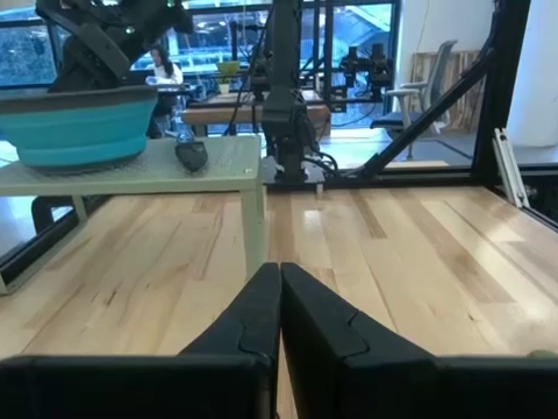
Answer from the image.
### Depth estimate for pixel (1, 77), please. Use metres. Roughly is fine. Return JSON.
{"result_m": 4.08}

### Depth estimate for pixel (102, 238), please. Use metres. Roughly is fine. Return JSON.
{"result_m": 0.55}

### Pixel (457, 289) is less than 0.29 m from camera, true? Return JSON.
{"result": false}

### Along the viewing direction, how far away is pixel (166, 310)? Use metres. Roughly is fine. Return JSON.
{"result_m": 0.39}

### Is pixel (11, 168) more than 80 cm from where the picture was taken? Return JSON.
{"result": false}

